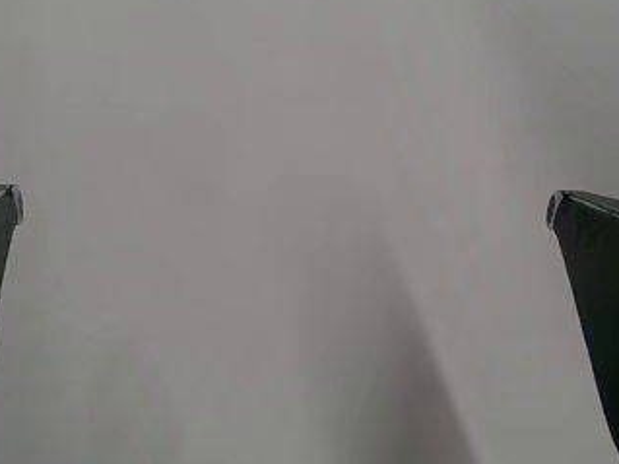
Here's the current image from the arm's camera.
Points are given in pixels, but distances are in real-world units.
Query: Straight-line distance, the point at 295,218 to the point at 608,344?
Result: Roughly 65 millimetres in a straight line.
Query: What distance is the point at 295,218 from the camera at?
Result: I'd estimate 142 millimetres.
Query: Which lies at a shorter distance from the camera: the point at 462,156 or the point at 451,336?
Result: Should be the point at 451,336.
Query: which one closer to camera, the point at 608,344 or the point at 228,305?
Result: The point at 608,344 is the nearer one.
